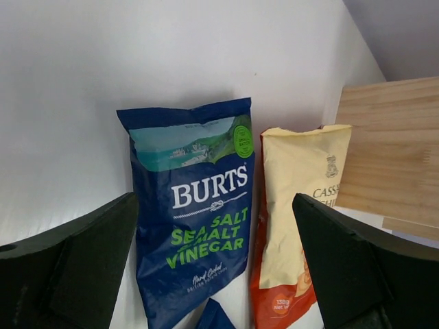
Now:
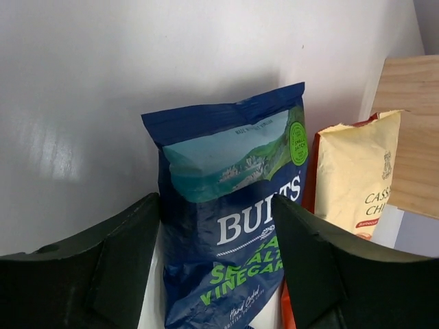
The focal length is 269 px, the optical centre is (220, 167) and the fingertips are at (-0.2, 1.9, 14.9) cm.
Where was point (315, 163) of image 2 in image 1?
[262, 158]
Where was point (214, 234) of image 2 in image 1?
[169, 199]
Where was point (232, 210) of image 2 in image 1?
[182, 181]
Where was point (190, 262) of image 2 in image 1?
[155, 225]
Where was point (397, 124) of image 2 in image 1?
[347, 137]
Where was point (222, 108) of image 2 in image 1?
[178, 112]
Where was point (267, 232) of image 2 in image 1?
[216, 205]
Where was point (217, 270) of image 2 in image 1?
[177, 233]
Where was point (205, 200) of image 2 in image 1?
[160, 170]
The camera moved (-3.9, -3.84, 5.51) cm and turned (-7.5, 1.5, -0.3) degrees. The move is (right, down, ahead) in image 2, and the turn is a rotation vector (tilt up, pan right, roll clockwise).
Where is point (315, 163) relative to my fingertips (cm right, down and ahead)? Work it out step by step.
Match in image 1: (262, 158)
Lens distortion: small
Without the rotation = (262, 158) rotated by (7.5, -1.5, 0.3) degrees = (255, 123)
Disparity in x = 255 − 315 = -60 px
Pixels from centre = 255 − 220 = 35 px
Depth = (focal length × move right − pixels from centre × move ahead) ÷ disparity = (269 × (-3.9) − 35 × 5.51) ÷ (-60) = (-1049.1 − 192.85) ÷ (-60) = -1241.95 ÷ (-60) = 20.7 cm
Right of the camera = (x − centre x) × depth ÷ focal length = (315 − 220) × 20.7 ÷ 269 = 7.3 cm
Down from the camera = (y − centre y) × depth ÷ focal length = (163 − 167) × 20.7 ÷ 269 = -0.3 cm
Offset = (right, down, depth) − fingertips = (7.3, -0.3, 20.7) − (-0.2, 1.9, 14.9) = (7.5, -2.2, 5.8) cm
Between the fingers? no
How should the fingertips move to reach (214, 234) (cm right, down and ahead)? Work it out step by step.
Match in image 1: (169, 199)
Lens distortion: small
Without the rotation = (169, 199) rotated by (7.5, -1.5, 0.3) degrees = (162, 163)
Disparity in y = 163 − 234 = -71 px
Pixels from centre = 163 − 167 = -4 px
Depth = (focal length × move down − pixels from centre × move ahead) ÷ disparity = (269 × (-3.84) − (-4) × 5.51) ÷ (-71) = (-1032.96 − (-22.04)) ÷ (-71) = -1010.92 ÷ (-71) = 14.2 cm
Right of the camera = (x − centre x) × depth ÷ focal length = (214 − 220) × 14.2 ÷ 269 = -0.3 cm
Down from the camera = (y − centre y) × depth ÷ focal length = (234 − 167) × 14.2 ÷ 269 = 3.5 cm
Offset = (right, down, depth) − fingertips = (-0.3, 3.5, 14.2) − (-0.2, 1.9, 14.9) = (-0.1, 1.6, -0.7) cm
Between the fingers? yes
